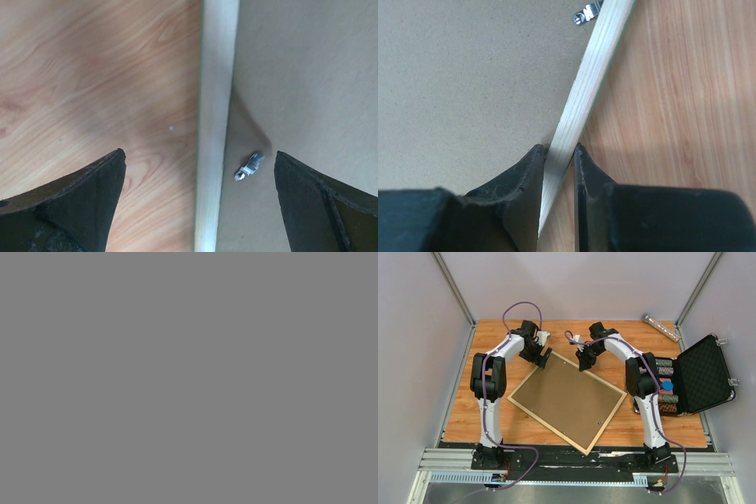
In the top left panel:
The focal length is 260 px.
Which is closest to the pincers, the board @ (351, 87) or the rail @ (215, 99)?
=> rail
